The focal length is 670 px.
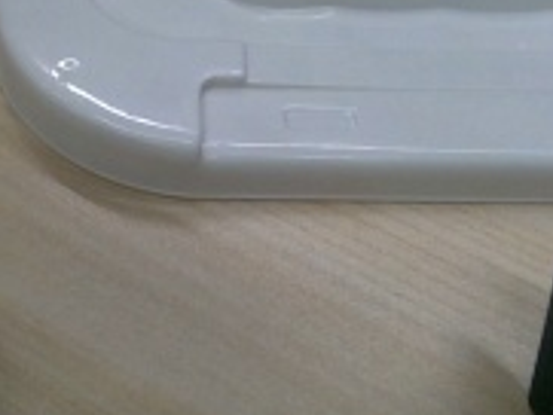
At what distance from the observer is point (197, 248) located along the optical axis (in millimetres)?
108

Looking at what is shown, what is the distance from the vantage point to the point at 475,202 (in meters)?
0.120

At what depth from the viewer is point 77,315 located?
0.324 feet

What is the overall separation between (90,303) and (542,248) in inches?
2.92

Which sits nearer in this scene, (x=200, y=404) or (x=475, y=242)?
(x=200, y=404)

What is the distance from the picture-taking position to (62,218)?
10.6 cm

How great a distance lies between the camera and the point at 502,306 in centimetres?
11.1

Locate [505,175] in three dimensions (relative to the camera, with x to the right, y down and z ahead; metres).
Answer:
(0.036, -0.005, 0.115)

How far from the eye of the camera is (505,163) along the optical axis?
0.114 meters

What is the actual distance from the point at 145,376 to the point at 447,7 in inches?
3.44

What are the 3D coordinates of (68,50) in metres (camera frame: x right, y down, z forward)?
(-0.035, -0.026, 0.107)

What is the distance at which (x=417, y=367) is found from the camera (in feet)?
0.340

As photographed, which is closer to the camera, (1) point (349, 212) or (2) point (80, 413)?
(2) point (80, 413)

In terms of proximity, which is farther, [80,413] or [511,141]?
[511,141]

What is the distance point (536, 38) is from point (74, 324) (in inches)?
3.83

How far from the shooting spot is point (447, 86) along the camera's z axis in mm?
120

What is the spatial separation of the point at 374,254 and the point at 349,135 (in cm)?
2.0

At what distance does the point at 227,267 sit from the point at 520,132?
0.171 ft

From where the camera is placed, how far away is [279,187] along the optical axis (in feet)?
0.367

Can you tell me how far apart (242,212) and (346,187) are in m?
0.017

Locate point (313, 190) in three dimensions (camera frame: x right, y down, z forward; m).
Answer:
(0.005, -0.003, 0.113)
